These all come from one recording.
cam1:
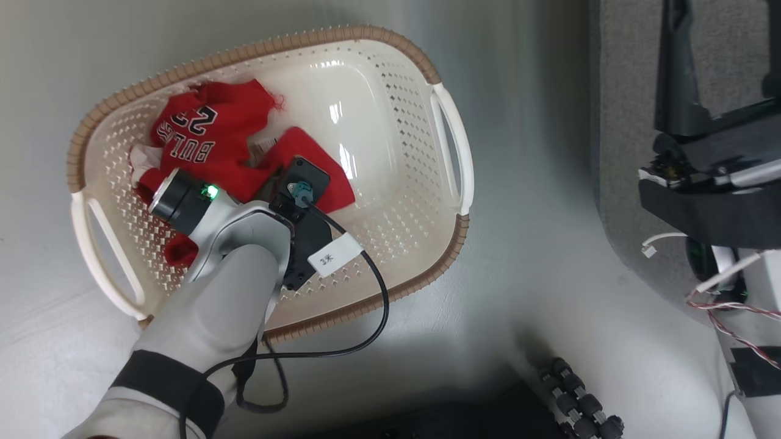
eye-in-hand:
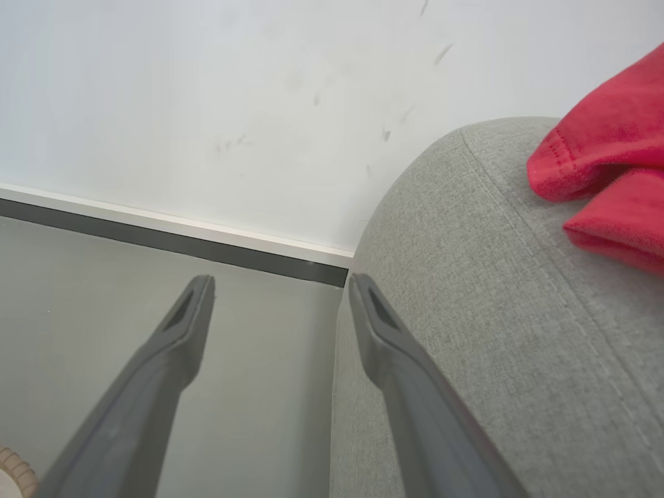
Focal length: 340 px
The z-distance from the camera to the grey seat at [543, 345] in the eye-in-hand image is four inches.
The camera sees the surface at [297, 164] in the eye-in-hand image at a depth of seventeen inches.
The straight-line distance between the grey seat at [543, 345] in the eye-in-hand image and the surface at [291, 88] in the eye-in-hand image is fifteen inches.
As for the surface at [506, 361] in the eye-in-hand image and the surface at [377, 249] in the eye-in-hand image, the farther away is the surface at [377, 249] in the eye-in-hand image.
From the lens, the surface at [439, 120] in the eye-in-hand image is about sixteen inches away.
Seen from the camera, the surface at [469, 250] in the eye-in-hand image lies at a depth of six inches.
